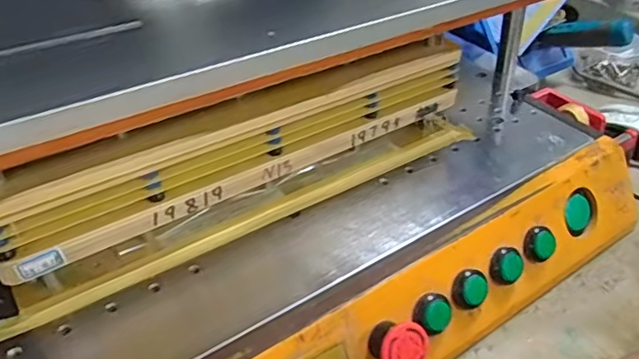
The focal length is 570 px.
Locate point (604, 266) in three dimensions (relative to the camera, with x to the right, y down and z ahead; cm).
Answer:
(28.2, 8.6, 52.4)

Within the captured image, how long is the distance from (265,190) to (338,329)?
155mm

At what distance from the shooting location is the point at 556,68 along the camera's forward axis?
2.565 feet

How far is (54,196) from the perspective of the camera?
15.21 inches

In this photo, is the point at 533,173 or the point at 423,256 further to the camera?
the point at 533,173

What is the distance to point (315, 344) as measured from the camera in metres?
0.390

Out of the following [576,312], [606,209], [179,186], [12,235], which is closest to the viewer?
[12,235]

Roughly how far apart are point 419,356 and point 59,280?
258mm

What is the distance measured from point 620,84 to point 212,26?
59.4cm

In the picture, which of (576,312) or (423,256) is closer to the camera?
(423,256)

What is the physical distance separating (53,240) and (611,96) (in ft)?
2.382

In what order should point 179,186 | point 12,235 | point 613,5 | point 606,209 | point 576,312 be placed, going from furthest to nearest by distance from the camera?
point 613,5
point 606,209
point 576,312
point 179,186
point 12,235

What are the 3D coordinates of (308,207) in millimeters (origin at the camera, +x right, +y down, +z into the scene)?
(-8, 24, 484)

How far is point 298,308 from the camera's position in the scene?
404mm

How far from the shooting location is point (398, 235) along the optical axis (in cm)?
45.6

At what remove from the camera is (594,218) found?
1.723ft

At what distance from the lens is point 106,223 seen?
40.5cm

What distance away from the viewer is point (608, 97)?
0.780m

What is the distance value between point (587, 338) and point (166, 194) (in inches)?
14.22

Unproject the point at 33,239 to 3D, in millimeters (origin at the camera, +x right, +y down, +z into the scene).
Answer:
(-176, 38, 383)

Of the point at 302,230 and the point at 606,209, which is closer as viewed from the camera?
the point at 302,230

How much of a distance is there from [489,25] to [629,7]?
0.448 metres

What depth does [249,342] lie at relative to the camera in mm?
384
